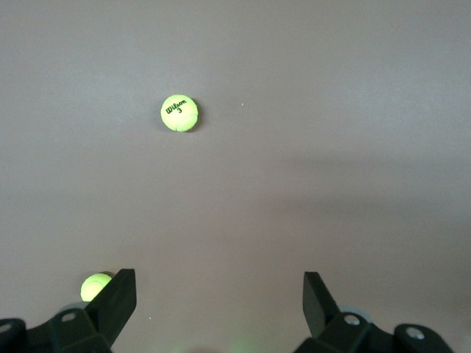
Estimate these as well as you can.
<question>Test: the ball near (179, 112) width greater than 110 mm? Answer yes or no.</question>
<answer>No</answer>
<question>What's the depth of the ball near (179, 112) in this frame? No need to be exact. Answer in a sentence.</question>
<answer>Seen from the camera, the ball near (179, 112) lies at a depth of 0.52 m.</answer>
